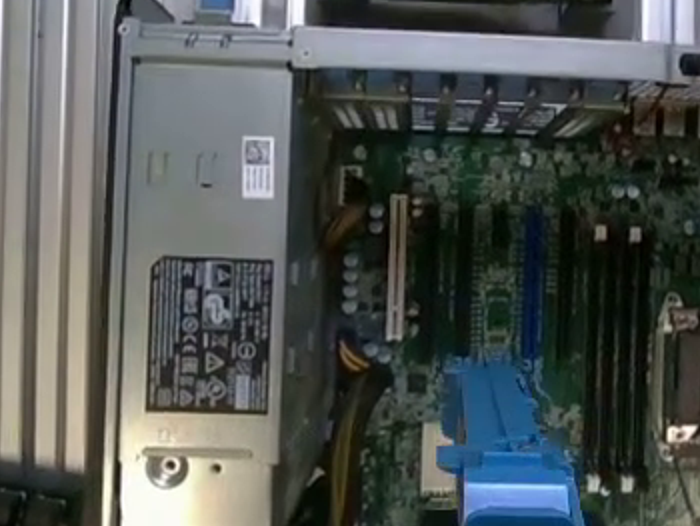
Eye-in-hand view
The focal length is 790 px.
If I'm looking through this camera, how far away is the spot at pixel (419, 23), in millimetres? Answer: around 475mm
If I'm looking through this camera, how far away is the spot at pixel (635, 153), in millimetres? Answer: around 462mm
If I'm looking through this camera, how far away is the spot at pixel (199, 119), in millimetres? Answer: around 334mm
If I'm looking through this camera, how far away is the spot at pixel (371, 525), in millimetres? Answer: around 484mm
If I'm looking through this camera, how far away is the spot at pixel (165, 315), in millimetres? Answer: around 338mm
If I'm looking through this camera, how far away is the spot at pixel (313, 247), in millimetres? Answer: around 395mm
